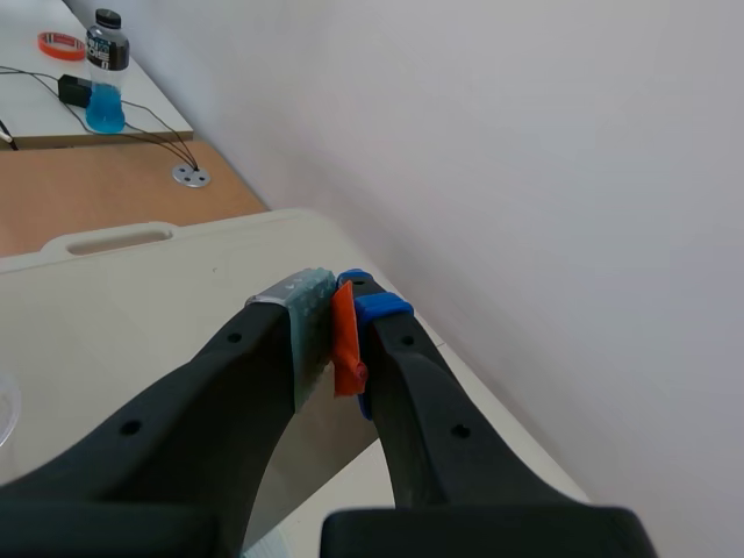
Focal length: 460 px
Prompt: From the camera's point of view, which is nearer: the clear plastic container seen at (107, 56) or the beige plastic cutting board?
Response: The beige plastic cutting board.

